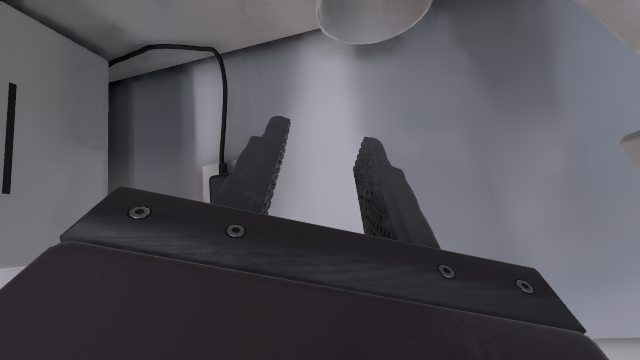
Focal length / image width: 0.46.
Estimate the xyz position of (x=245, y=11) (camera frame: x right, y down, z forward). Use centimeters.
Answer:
(-8.9, -20.1, 36.5)

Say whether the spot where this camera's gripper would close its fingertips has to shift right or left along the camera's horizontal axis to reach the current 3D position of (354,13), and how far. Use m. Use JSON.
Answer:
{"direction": "right", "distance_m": 0.037}

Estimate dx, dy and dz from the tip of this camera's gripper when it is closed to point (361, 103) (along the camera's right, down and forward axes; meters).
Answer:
(0.052, -0.078, 0.210)

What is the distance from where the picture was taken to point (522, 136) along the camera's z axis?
345mm

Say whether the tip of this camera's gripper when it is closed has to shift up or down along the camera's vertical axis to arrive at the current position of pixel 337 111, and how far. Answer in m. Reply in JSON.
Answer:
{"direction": "up", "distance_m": 0.069}

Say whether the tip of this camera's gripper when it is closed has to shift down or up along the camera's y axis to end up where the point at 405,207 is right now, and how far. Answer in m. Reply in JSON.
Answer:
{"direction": "down", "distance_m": 0.031}

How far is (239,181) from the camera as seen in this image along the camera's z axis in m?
0.10

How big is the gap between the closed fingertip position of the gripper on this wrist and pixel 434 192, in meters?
0.22

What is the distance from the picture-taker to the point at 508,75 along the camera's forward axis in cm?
35.7

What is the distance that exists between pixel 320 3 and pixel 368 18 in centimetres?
8.9

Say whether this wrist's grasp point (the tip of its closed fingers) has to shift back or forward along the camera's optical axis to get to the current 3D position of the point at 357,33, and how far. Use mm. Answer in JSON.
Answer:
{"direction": "forward", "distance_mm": 168}

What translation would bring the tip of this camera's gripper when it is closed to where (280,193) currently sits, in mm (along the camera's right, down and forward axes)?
(-54, 39, 220)

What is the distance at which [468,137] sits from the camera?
358mm

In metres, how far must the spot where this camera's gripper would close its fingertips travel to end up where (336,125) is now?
0.22

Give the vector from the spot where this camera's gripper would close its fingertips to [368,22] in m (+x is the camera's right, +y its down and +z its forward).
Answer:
(0.054, -0.160, 0.167)

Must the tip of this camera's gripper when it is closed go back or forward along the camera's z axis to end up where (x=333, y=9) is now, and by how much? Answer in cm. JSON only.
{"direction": "forward", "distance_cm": 14.8}

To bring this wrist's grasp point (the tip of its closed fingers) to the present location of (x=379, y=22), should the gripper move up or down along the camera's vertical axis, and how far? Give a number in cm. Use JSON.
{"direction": "up", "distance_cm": 15.9}

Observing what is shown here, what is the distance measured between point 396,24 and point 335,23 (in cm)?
6.8

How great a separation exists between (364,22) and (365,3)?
1.9 cm

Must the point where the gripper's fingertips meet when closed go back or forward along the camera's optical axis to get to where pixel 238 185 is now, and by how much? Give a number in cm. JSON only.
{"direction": "back", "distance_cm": 8.1}
